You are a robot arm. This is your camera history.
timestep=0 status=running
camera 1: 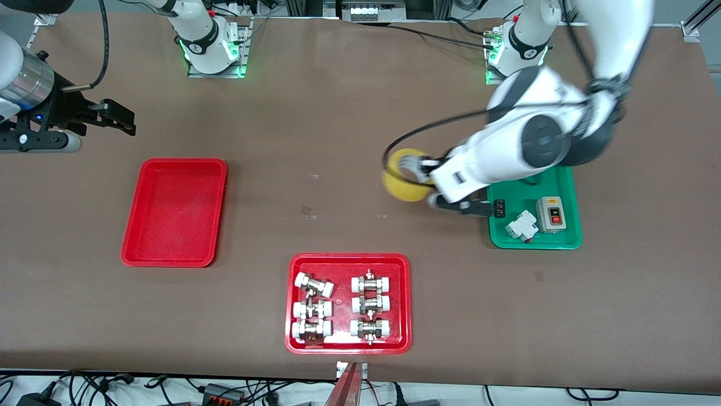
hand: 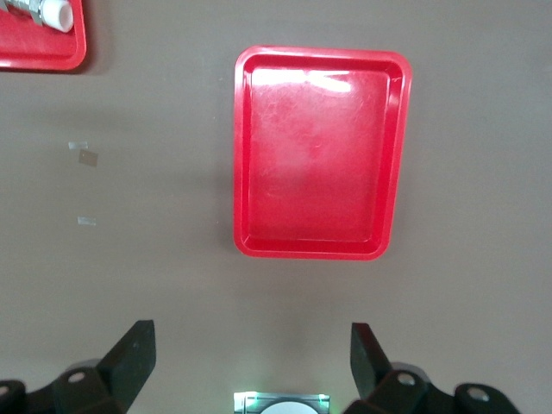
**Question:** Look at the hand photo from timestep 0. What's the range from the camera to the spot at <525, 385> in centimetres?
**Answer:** It's roughly 67.9 centimetres from the lens.

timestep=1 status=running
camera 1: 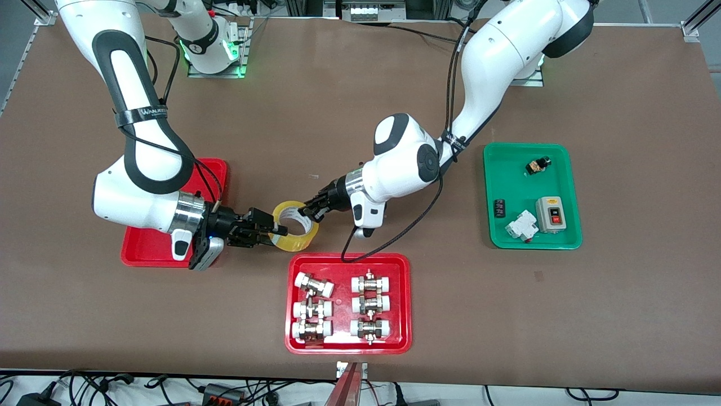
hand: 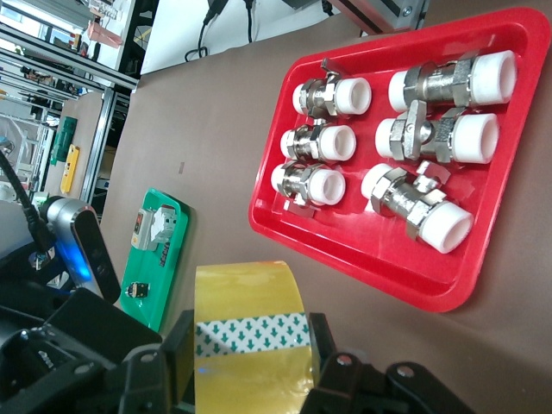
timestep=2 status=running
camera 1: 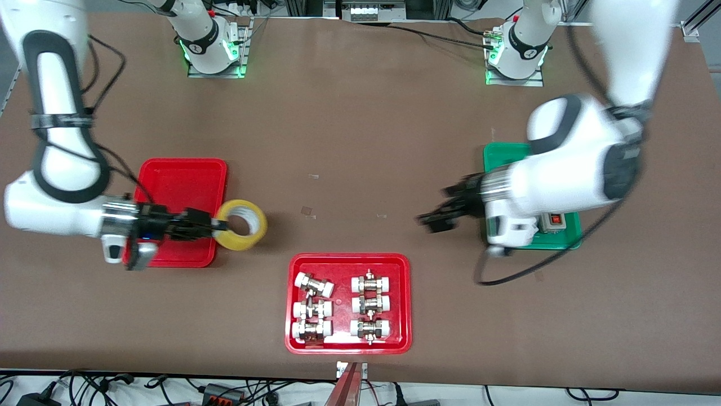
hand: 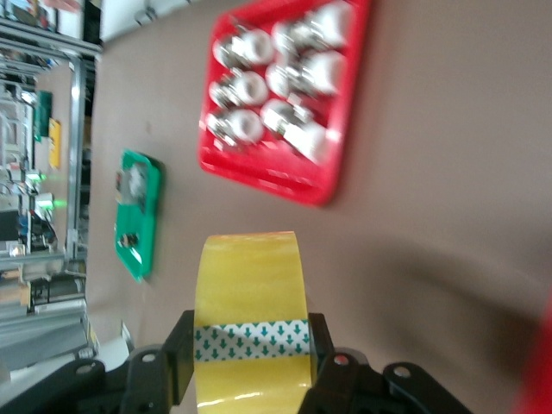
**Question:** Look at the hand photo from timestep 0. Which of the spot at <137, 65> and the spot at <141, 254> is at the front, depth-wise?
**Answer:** Going with the spot at <137, 65>.

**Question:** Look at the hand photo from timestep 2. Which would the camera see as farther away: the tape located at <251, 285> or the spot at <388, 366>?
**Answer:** The tape located at <251, 285> is farther.

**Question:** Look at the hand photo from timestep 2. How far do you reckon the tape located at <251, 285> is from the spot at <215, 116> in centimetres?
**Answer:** It comes to 43.7 centimetres.

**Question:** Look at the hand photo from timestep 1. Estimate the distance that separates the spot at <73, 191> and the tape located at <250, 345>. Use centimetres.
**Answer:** Straight line: 237.7 centimetres.

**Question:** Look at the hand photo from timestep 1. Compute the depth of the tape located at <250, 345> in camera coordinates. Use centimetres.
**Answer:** About 13.5 centimetres from the camera.

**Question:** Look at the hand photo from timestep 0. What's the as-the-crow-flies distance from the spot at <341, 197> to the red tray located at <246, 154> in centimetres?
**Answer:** Straight line: 17.6 centimetres.

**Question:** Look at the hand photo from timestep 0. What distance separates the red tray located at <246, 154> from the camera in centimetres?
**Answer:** Maybe 53.9 centimetres.

